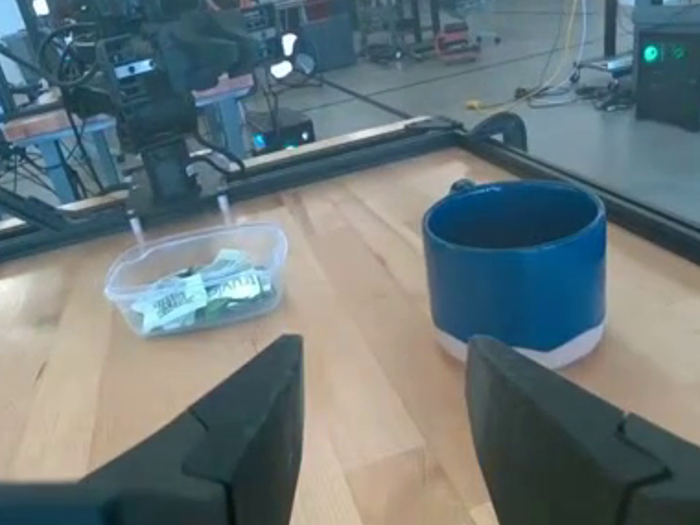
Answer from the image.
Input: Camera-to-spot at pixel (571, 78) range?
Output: 3.87 metres
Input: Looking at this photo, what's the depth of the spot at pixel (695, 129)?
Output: 2.97 metres
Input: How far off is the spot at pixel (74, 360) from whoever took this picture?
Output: 0.45 metres
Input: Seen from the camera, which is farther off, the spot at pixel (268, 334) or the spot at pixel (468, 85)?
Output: The spot at pixel (468, 85)
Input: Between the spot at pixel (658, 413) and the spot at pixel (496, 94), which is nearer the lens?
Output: The spot at pixel (658, 413)
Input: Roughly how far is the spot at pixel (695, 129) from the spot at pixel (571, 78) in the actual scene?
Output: 1.08 metres
